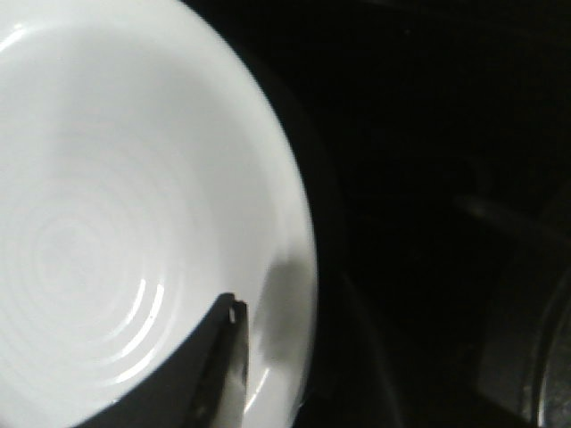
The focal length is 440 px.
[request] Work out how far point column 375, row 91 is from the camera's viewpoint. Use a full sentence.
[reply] The camera is separated from point column 375, row 91 by 5 inches.
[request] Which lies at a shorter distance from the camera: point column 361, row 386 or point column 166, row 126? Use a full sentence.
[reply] Looking at point column 361, row 386 and point column 166, row 126, the camera sits closer to point column 361, row 386.
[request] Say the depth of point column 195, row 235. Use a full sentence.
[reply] The camera is separated from point column 195, row 235 by 5 inches.
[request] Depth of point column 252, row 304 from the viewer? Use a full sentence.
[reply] Seen from the camera, point column 252, row 304 lies at a depth of 5 inches.
